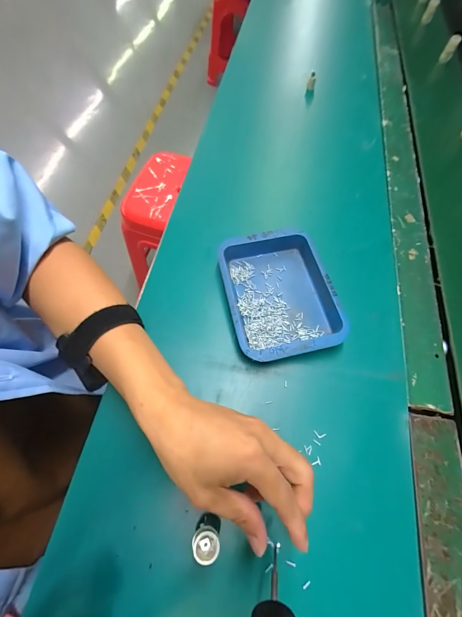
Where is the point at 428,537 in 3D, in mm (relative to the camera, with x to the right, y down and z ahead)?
(171, 197, 234)

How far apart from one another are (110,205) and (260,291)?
3.936 feet

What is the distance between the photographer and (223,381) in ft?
0.96

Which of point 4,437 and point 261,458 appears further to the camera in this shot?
point 4,437

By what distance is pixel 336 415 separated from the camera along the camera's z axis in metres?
0.28

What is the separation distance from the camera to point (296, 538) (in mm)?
189

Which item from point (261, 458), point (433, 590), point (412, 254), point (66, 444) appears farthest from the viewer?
point (412, 254)

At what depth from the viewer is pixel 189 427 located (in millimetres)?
201

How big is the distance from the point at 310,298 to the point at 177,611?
301mm

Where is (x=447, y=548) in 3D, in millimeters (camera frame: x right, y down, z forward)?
(186, 204, 231)

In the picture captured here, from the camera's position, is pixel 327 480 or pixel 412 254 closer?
pixel 327 480

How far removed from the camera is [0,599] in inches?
9.80

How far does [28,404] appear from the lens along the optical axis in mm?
272

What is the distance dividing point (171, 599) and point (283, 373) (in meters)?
0.21

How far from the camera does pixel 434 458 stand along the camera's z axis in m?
0.26

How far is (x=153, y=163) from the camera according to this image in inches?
31.41

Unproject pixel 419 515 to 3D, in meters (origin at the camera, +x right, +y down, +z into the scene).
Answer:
(0.168, 0.183, 0.241)

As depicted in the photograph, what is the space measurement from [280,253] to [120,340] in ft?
0.72

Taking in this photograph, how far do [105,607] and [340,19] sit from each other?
114.5cm

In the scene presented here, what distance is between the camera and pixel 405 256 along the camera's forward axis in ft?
1.19

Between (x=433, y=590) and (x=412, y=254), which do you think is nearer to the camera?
(x=433, y=590)

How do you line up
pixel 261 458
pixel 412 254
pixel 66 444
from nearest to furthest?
pixel 261 458 < pixel 66 444 < pixel 412 254

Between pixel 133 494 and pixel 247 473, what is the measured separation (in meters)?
0.14
